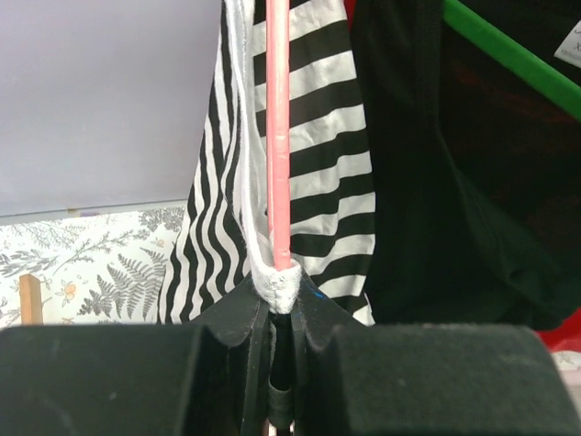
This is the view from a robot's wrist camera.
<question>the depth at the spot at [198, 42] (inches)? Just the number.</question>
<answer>13.8</answer>
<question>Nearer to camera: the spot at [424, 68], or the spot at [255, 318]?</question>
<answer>spot at [255, 318]</answer>
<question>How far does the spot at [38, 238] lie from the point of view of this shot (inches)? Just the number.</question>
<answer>19.0</answer>
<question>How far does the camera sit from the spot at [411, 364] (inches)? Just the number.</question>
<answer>1.2</answer>
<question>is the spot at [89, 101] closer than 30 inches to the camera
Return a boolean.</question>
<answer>True</answer>
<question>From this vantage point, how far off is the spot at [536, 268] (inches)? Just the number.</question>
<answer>8.3</answer>
